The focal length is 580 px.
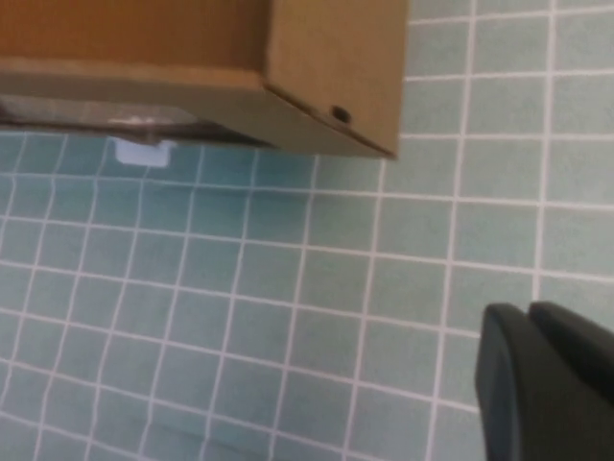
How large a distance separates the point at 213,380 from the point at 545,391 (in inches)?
13.16

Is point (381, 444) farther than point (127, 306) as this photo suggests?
No

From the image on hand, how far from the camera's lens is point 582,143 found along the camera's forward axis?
0.34 m

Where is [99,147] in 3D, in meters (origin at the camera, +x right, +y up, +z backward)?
(-0.164, 0.074, -0.478)

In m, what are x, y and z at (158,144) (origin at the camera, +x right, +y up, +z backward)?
(-0.110, 0.073, -0.454)

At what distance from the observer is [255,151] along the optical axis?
420mm

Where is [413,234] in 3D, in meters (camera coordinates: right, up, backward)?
(0.071, 0.001, -0.362)

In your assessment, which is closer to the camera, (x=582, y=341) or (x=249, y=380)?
(x=582, y=341)

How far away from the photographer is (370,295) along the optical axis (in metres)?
0.36

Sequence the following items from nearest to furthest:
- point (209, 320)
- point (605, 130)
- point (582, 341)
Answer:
point (582, 341)
point (605, 130)
point (209, 320)

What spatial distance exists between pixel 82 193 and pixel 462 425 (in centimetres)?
33.6

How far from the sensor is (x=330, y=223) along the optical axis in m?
0.39

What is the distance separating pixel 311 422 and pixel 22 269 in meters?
0.28

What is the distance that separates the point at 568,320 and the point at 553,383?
0.03m

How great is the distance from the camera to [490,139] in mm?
359

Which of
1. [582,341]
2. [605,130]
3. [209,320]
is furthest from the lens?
[209,320]

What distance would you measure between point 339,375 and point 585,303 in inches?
5.72

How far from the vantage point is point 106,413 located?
16.25 inches

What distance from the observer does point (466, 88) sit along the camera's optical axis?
0.37 m

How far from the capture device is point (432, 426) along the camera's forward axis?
0.33 metres

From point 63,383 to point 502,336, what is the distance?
404 mm

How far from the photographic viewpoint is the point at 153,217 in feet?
1.44
